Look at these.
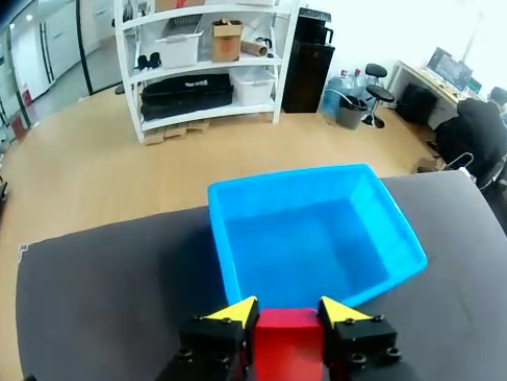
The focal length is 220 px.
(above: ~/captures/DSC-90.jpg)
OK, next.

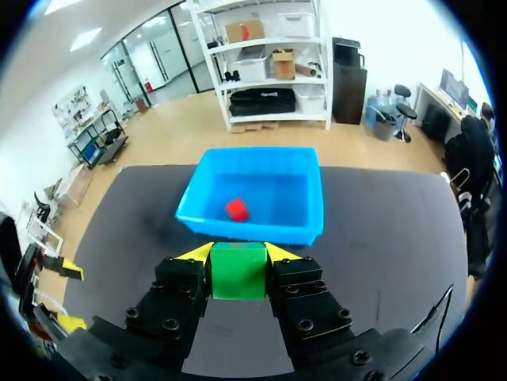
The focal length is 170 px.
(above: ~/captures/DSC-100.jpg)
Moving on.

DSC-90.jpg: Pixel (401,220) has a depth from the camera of 23 cm.
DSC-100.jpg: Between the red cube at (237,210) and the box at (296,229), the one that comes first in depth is the box.
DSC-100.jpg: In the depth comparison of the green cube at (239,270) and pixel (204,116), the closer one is the green cube at (239,270).
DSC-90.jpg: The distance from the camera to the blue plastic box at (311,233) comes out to 29 cm.
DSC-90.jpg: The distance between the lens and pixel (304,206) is 31 cm.
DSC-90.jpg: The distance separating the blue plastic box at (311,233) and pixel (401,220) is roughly 12 cm.
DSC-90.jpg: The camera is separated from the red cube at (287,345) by 8 cm.
